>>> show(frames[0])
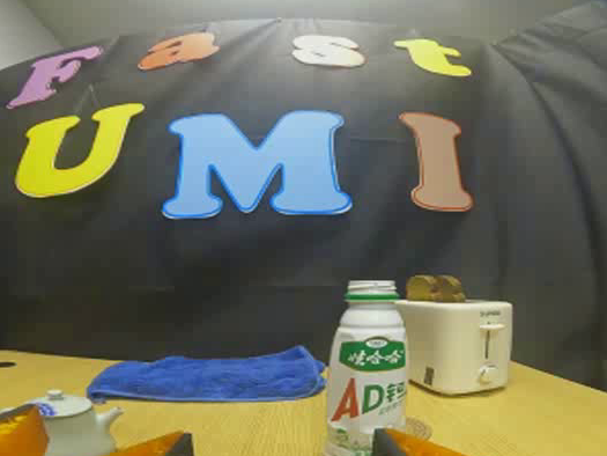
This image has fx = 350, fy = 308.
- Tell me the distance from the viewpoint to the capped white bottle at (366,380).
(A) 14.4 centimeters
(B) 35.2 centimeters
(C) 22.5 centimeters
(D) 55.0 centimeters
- C
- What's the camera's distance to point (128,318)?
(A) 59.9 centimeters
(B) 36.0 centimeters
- A
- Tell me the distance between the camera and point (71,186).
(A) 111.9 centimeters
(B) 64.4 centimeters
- B
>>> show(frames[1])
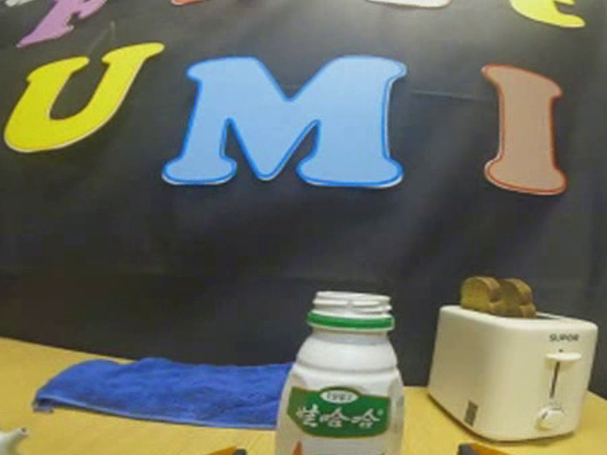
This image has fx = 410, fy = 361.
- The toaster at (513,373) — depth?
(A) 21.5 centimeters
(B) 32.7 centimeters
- B
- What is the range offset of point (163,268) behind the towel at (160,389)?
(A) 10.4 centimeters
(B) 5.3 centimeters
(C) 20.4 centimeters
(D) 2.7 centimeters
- C
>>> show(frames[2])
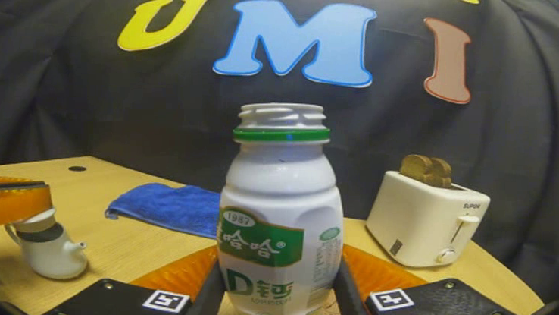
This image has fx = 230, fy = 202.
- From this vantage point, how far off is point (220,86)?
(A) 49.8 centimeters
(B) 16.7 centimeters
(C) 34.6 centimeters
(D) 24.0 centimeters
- A
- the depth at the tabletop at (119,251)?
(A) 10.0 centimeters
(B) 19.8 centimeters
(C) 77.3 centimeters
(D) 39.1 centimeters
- B
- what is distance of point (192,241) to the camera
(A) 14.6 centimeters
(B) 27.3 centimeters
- B
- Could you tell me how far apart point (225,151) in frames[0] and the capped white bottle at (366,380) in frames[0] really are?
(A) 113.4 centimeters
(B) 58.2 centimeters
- B
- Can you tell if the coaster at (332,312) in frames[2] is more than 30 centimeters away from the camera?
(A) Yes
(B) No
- B
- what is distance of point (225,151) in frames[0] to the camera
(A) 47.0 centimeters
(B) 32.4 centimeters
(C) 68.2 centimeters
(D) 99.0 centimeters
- C
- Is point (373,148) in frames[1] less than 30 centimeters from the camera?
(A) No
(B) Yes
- A
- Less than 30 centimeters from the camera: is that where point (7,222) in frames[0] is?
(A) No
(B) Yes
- A
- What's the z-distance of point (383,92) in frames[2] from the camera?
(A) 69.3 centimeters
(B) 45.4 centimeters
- B
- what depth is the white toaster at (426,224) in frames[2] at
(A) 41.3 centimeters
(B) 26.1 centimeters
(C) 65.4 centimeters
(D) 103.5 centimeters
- B
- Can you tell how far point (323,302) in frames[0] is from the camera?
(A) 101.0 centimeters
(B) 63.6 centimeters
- B
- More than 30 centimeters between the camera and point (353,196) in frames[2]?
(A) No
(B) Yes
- B
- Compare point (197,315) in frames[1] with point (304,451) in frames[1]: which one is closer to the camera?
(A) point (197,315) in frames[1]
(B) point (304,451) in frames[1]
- B
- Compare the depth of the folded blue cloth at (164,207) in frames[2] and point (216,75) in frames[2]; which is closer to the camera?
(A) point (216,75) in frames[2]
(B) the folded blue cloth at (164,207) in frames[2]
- B
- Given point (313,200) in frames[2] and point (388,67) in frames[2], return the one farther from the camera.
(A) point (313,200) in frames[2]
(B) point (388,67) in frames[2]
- B
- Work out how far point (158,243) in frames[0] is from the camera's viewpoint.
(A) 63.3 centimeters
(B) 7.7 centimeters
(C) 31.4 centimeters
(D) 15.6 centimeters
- A
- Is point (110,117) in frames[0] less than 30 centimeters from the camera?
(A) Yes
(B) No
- B
